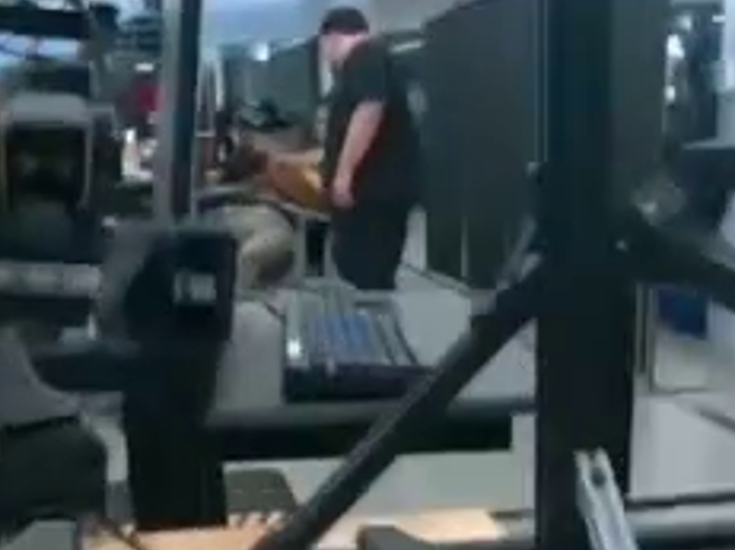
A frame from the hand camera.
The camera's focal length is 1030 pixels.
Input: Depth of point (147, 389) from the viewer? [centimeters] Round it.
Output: 96 centimeters, roughly.
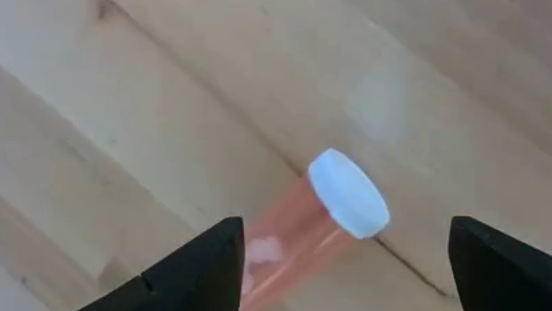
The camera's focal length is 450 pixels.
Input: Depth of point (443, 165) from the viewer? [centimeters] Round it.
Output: 13 centimeters, roughly.
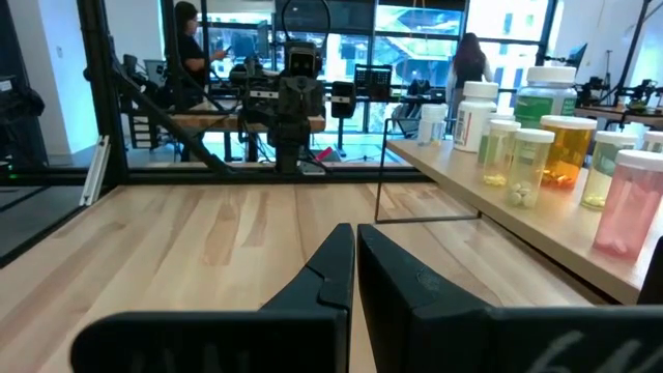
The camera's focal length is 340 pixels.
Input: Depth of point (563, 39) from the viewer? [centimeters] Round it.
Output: 419 centimeters, roughly.
